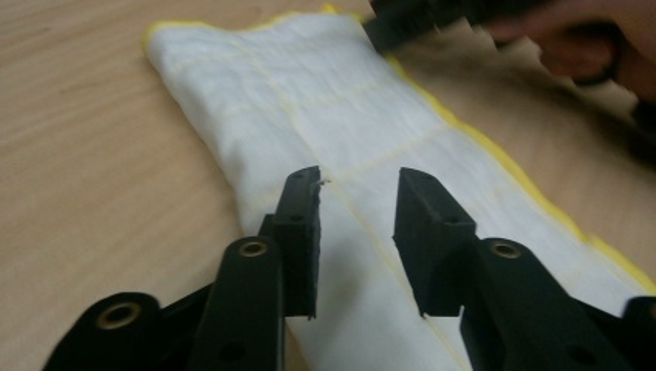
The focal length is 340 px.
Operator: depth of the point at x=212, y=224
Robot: Approximately 5.7 in.
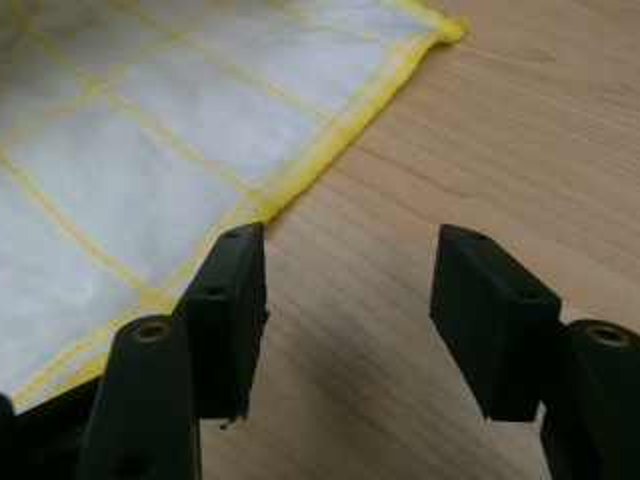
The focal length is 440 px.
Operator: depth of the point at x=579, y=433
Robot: Approximately 2.5 in.
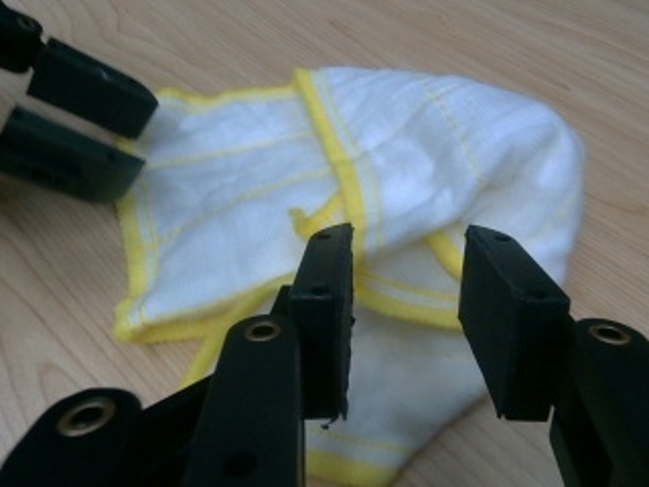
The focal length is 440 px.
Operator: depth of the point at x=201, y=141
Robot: Approximately 8.3 in.
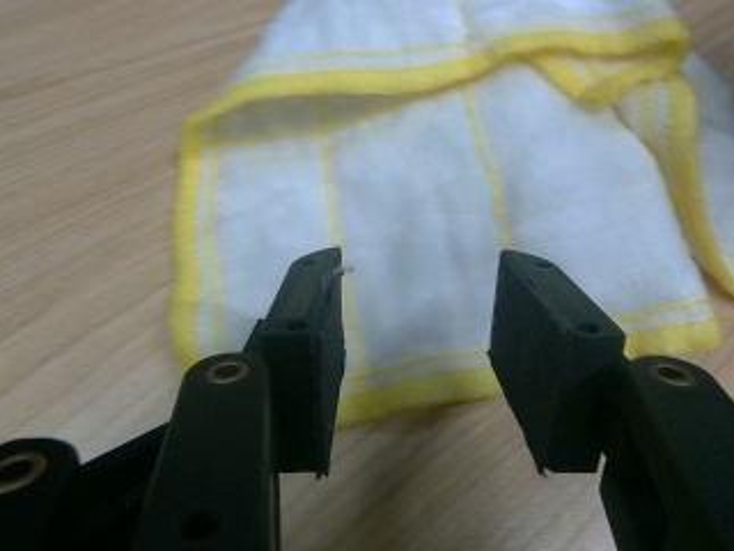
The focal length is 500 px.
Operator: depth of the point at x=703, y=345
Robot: Approximately 4.6 in.
